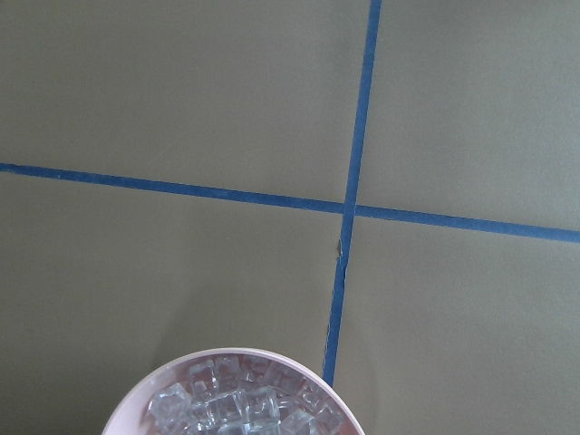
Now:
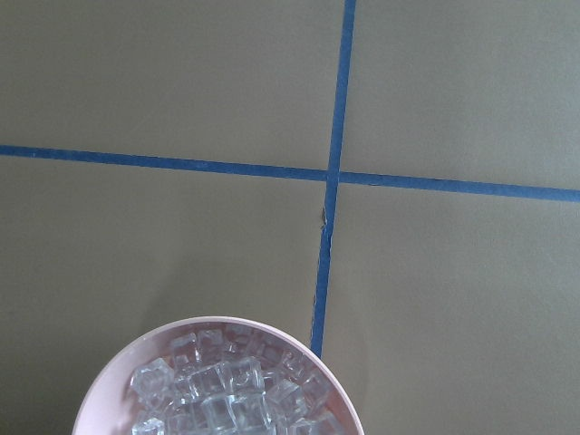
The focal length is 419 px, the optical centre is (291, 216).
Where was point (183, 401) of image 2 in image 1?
[199, 426]
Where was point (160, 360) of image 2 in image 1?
[178, 385]
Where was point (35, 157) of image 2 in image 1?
[60, 179]
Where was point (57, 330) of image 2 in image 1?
[74, 349]
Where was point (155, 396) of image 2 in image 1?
[172, 421]
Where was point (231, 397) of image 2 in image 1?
[247, 425]
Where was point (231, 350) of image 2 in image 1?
[248, 379]
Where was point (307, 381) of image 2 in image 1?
[321, 411]
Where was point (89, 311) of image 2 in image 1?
[106, 331]
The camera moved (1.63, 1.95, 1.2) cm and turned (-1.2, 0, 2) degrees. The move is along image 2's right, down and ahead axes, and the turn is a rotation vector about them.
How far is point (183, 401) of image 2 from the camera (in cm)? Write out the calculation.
Same point in image 1: (199, 426)
Lens distortion: small
Corrected for the turn = (199, 426) rotated by (1.2, 0, -2) degrees = (207, 418)
Disparity in x = 207 - 183 = 24 px
Pixels from centre = 207 - 291 = -84 px
Depth = (focal length * move right - pixels from centre * move ahead) / disparity = (419 * 1.63 - (-84) * 1.2) / 24 = (682.97 - (-100.8)) / 24 = 783.77 / 24 = 32.7 cm
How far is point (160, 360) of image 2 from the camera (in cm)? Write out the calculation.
Same point in image 1: (178, 385)
Lens distortion: small
Corrected for the turn = (178, 385) rotated by (1.2, 0, -2) degrees = (185, 379)
Disparity in x = 185 - 160 = 25 px
Pixels from centre = 185 - 291 = -106 px
Depth = (focal length * move right - pixels from centre * move ahead) / disparity = (419 * 1.63 - (-106) * 1.2) / 25 = (682.97 - (-127.2)) / 25 = 810.17 / 25 = 32.4 cm
